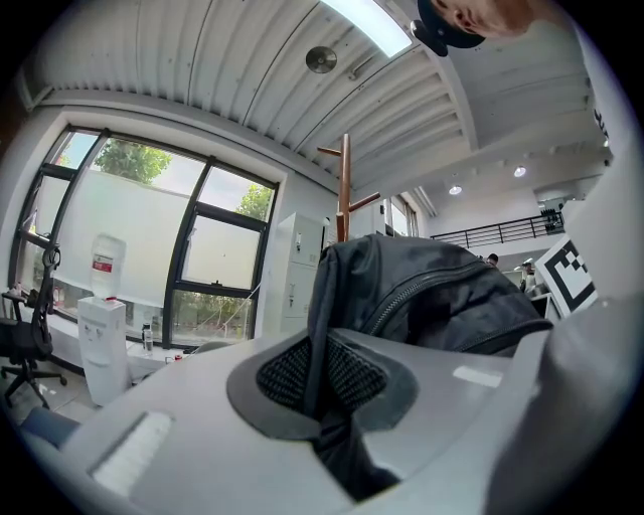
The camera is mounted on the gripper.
Prompt: how far away is the coat rack at pixel (346, 186) from the camera in this shot
(in metres) Tell me briefly.
Response: About 0.39 m from the camera.

Prompt: What depth would a depth sensor at the camera report for the spot at pixel (298, 198) in metres? Tell me briefly.
Response: 1.93 m, roughly.

Prompt: In this picture, how far from the camera is the spot at pixel (234, 328) in metres? Tell me briefly.
Response: About 1.57 m.

Prompt: Would the spot at pixel (424, 160) be more than 1.1 m from the camera in this shot?
Response: yes

Prompt: Work out how far the coat rack at pixel (346, 186) is from the spot at pixel (197, 210). (in metres) Tell me briefly.
Response: They're about 1.71 m apart.

